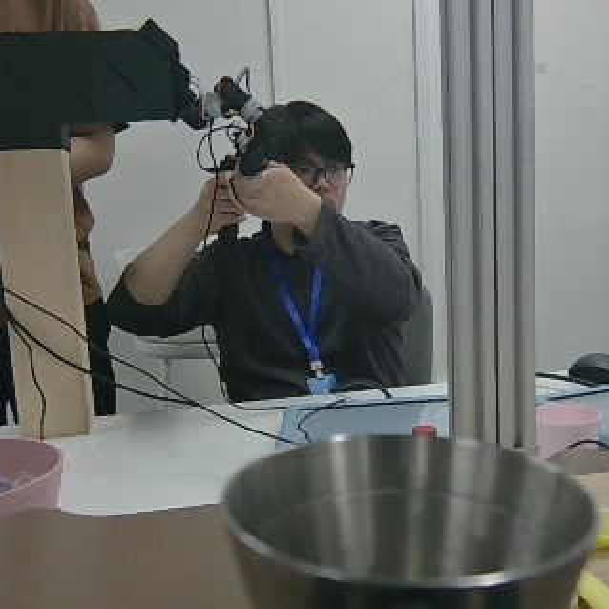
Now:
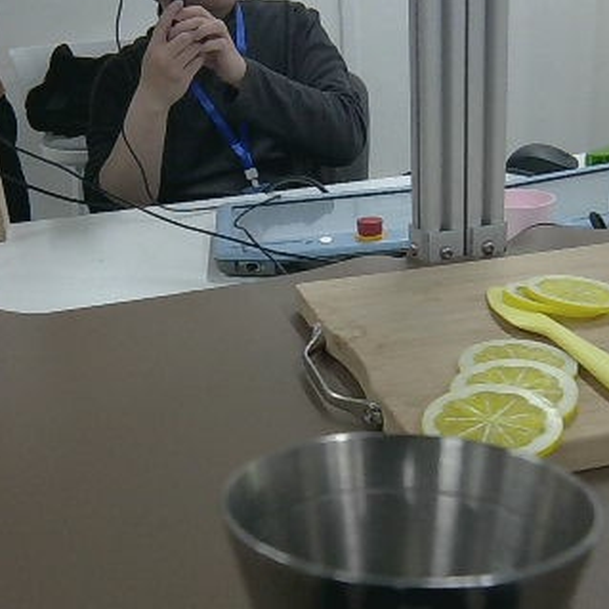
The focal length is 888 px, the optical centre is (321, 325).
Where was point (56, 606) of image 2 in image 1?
out of view
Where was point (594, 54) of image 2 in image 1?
out of view
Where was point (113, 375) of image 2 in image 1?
[157, 581]
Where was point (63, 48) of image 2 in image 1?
hidden
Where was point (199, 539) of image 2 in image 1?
out of view
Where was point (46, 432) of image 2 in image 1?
out of view
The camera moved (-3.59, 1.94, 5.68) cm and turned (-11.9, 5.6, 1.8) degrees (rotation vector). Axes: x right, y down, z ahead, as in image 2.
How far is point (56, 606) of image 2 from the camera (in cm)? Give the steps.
Same point in image 1: out of view, so can't triangulate
Depth by eye ≈ 32.2 cm
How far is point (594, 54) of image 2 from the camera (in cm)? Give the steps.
Same point in image 1: out of view, so can't triangulate
Depth by eye ≈ 272.0 cm
